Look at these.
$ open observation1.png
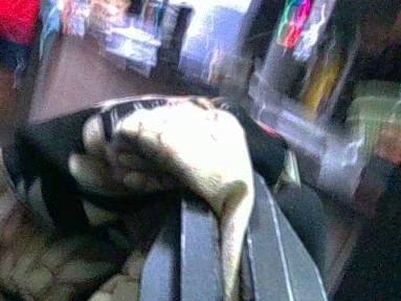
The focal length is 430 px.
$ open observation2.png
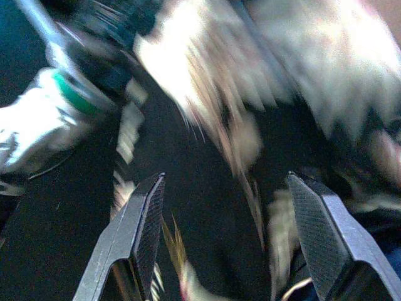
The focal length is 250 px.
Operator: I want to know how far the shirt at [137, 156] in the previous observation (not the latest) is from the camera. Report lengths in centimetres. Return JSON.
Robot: {"estimate_cm": 9.6}
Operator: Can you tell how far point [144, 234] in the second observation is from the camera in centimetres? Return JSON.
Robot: {"estimate_cm": 7.8}
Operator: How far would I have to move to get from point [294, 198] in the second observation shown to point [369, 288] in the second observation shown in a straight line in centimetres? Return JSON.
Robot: {"estimate_cm": 4.8}
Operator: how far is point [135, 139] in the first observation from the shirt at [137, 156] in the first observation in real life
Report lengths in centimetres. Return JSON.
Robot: {"estimate_cm": 0.5}
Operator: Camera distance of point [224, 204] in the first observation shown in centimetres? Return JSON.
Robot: {"estimate_cm": 8.2}
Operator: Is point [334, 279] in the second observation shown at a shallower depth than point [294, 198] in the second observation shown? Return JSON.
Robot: {"estimate": true}
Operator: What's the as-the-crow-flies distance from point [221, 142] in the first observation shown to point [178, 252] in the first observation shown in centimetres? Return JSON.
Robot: {"estimate_cm": 2.5}
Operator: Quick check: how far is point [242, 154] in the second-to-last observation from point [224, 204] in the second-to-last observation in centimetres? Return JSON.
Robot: {"estimate_cm": 1.3}
